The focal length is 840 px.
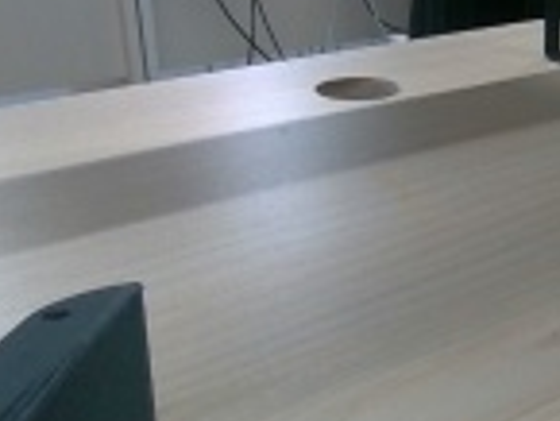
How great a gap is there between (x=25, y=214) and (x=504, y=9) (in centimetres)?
139.9

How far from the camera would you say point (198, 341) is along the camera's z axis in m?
0.231

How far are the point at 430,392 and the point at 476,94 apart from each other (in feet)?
0.891

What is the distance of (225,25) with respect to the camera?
5.345 ft

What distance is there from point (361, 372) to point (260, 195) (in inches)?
4.89

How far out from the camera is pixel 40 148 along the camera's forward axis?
378mm

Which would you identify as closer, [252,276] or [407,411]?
[407,411]

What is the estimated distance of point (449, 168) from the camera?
13.49 inches

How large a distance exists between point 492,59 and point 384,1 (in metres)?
1.353

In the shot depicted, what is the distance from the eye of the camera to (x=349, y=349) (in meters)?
0.221

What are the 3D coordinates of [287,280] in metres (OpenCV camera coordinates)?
(0.003, 0.021, 0.260)

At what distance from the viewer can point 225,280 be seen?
26.2cm

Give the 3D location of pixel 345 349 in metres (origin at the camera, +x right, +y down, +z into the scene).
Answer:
(0.018, 0.037, 0.221)

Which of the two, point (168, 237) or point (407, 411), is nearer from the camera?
point (407, 411)

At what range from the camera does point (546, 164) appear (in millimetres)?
342

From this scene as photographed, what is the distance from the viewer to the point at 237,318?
241 millimetres

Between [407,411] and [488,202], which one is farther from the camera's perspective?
[488,202]

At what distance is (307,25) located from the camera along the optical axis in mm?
1744

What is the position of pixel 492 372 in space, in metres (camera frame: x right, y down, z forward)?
(0.054, 0.041, 0.207)

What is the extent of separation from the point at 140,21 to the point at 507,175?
1278 mm

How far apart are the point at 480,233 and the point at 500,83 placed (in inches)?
7.99
